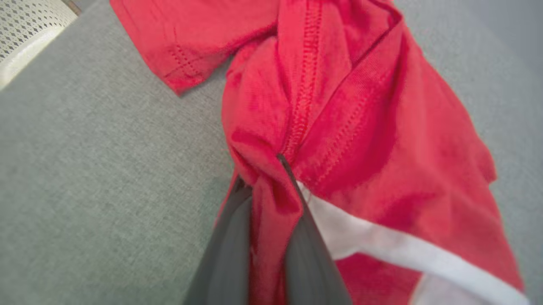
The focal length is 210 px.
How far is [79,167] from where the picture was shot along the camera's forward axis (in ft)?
0.377

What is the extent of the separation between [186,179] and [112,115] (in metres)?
0.060

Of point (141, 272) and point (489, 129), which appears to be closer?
point (141, 272)

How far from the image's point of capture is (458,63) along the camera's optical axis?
159 mm

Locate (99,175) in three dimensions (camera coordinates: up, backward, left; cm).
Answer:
(-1.6, -11.4, 9.6)

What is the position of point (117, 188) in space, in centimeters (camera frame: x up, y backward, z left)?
(-2.3, -11.3, 8.4)

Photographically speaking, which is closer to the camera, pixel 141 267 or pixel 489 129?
pixel 141 267

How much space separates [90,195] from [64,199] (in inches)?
0.61

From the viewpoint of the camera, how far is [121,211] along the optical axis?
0.111 meters

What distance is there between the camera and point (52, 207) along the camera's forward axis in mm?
110

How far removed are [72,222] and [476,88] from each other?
28.7cm

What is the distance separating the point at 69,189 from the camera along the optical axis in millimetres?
112

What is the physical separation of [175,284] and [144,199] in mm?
48

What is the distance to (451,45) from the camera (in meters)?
0.162

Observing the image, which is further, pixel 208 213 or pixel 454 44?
pixel 454 44

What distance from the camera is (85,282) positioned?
4.06 inches

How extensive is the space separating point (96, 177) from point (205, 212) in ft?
0.212

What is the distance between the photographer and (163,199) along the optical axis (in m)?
0.113

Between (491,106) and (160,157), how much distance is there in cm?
24.1

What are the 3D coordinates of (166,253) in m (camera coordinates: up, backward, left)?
(-0.057, -0.108, 0.055)

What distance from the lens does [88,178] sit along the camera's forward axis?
11.4 centimetres
